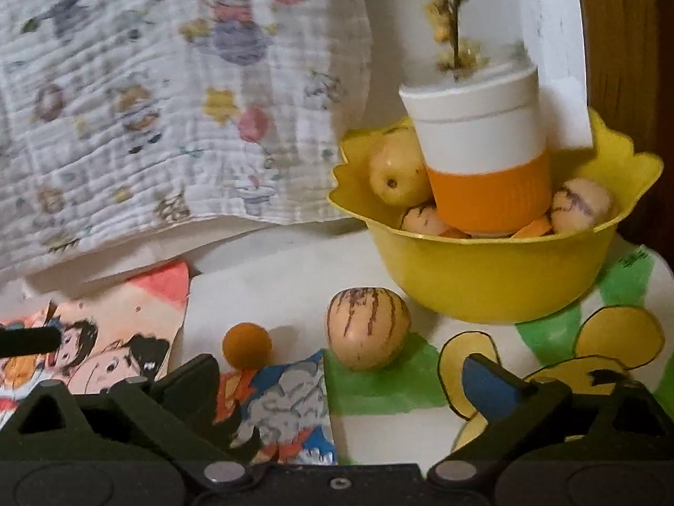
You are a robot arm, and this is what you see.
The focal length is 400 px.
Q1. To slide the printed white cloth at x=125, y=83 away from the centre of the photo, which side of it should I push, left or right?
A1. right

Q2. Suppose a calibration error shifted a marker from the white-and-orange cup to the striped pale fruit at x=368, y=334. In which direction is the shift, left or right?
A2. left

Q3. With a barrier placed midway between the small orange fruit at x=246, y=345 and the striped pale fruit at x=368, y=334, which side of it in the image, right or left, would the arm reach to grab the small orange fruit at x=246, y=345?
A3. left

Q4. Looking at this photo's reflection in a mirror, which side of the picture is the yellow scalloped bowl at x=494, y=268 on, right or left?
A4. left

